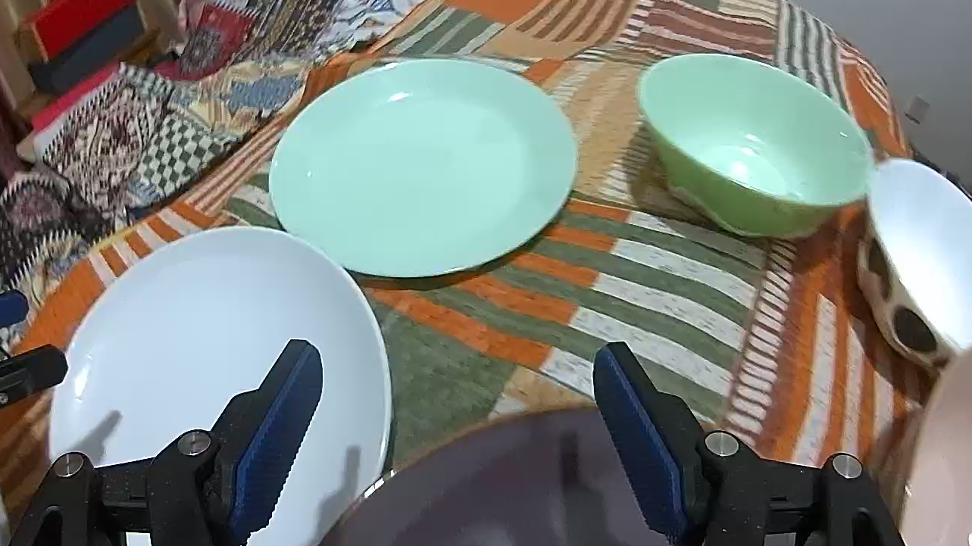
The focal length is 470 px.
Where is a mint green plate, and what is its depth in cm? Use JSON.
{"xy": [420, 167], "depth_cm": 28.3}
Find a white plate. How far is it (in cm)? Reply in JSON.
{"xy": [189, 332], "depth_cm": 21.5}
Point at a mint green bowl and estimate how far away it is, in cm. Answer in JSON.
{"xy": [753, 143], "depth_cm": 25.5}
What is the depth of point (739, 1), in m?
0.505
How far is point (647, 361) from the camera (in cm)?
17.4
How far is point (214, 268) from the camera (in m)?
0.228
